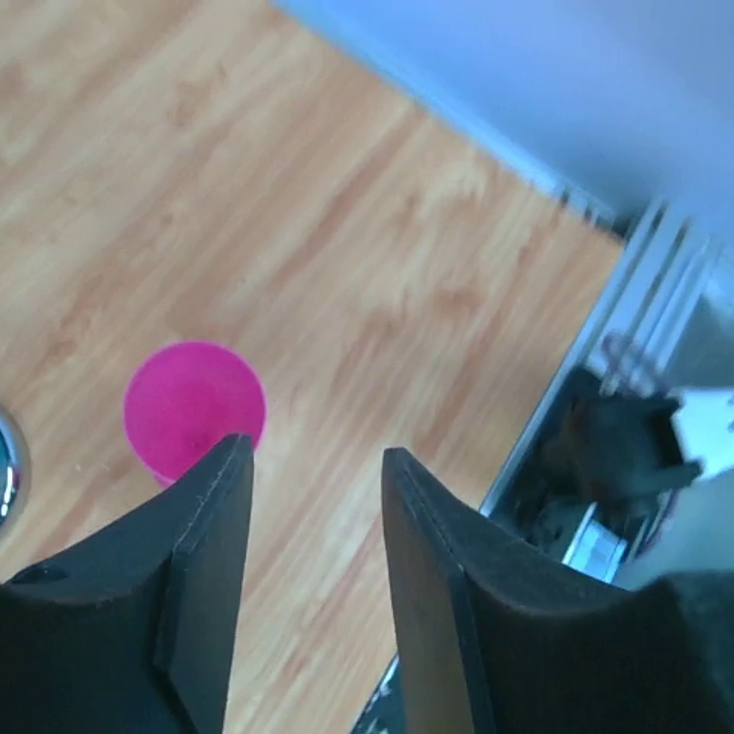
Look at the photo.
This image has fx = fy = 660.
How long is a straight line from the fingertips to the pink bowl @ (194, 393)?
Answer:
About 9.7 in from the pink bowl @ (194, 393).
